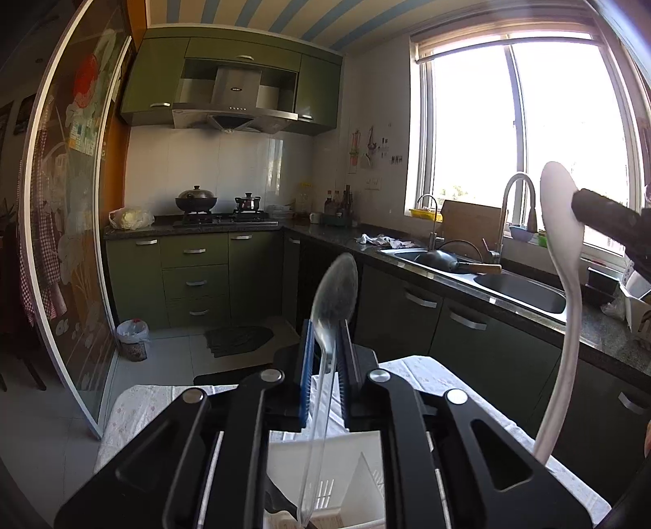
From the viewpoint of this photo, the point at column 369, row 69 is 1.55 m away.
Of the point at column 271, row 206 and the point at column 520, row 151, the one in front from the camera's view is the point at column 520, row 151.
The front-to-back separation from the point at column 490, row 200 back to the point at column 247, row 248 is 0.56 m.
Measured from the camera, the point at column 431, row 218 is 1.35 m away.
The direct distance between the point at column 247, row 248 and the point at column 467, row 219 works out to 1.39 m.
